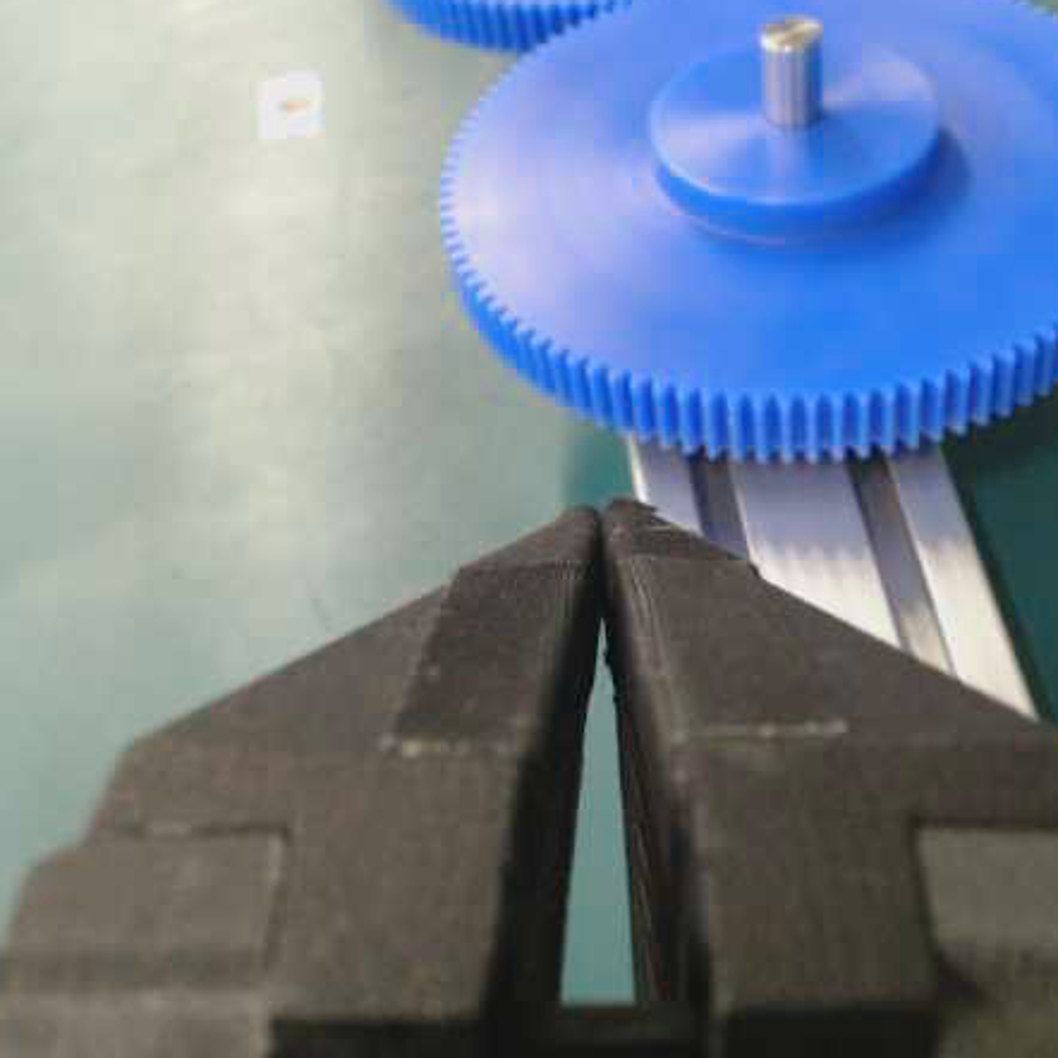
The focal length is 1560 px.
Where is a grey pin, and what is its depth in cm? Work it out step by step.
Location: (791, 70)
Edges: (791, 17), (791, 130)
Apparent size = 130 - 17 = 113 px
Actual size ≈ 2.2 cm
Distance = focal length · actual size / apparent size = 1560 · 2.2 / 113 = 30.4 cm
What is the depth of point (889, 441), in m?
0.288
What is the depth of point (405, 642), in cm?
10.9
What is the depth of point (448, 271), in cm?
39.8
